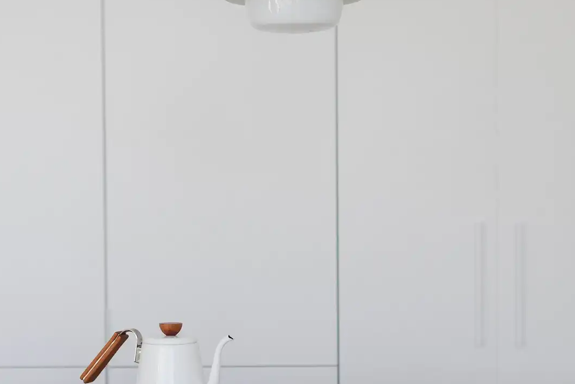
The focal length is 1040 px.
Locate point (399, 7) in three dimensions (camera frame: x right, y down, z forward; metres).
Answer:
(0.30, -0.49, 2.76)

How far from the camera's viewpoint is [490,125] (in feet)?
9.07

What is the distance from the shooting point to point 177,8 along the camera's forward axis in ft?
9.01

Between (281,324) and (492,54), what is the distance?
0.91 meters

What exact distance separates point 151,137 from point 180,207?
0.66ft

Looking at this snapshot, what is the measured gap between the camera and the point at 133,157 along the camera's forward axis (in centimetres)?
275

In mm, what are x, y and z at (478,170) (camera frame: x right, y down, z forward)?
(510, -57, 2764)

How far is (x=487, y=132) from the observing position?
2.76m

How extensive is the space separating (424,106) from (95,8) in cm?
91

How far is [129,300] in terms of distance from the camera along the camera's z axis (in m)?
2.75

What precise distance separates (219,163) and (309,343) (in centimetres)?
53

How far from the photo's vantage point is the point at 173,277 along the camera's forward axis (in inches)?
108

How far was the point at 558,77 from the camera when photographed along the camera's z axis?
2.77m

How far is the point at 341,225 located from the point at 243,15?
0.61 meters

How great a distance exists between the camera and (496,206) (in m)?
2.77

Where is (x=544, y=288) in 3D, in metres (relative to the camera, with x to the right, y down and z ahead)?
(0.69, 0.26, 2.78)

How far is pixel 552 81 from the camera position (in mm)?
2766

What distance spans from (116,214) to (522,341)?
1134 millimetres
